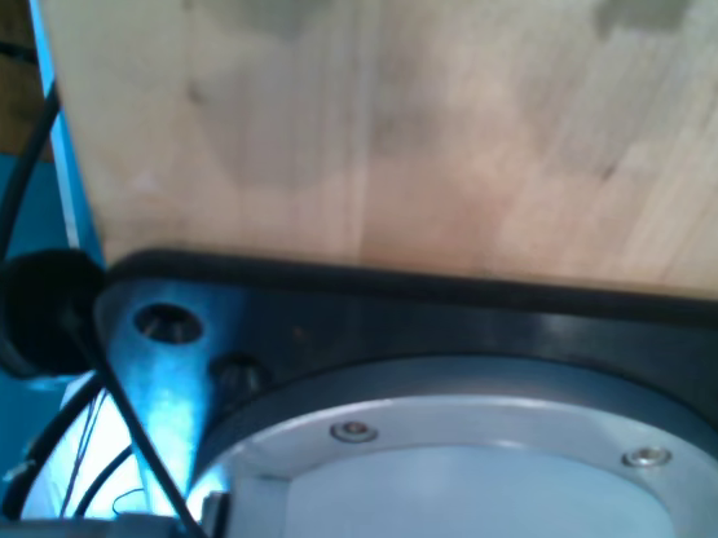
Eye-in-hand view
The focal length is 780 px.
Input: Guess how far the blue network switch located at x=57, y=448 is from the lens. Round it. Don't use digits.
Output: not found
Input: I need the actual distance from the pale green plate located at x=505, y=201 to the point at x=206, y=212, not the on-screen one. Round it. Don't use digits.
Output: not found
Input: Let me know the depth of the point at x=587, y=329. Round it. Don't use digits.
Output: fourteen centimetres
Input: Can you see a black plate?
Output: yes
